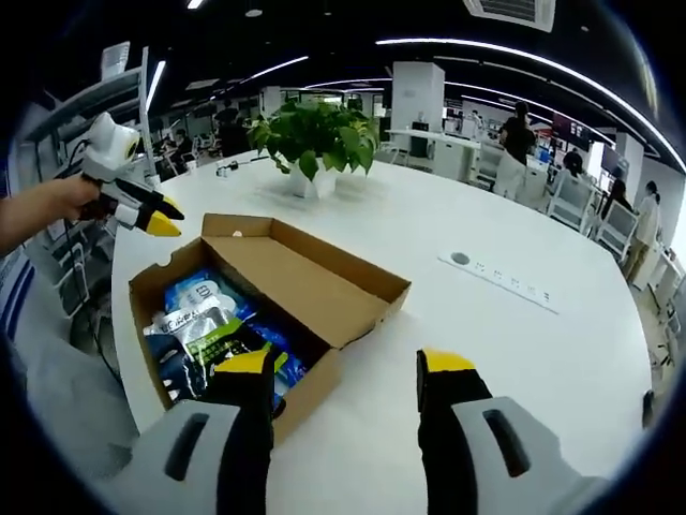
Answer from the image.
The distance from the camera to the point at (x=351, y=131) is 50.2cm.
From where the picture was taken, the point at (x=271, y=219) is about 43.5cm away.
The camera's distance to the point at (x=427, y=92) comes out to 403.7cm.
